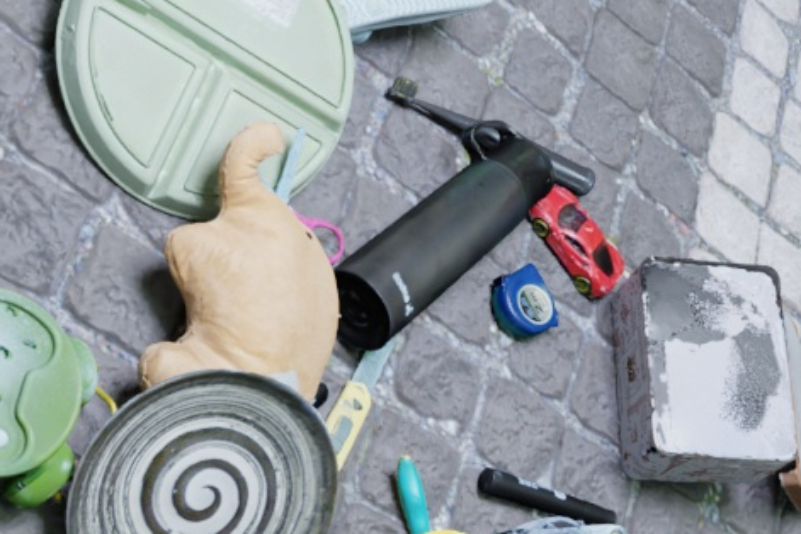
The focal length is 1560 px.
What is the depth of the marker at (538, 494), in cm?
121.8
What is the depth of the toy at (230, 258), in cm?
106.4
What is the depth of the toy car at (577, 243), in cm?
133.2
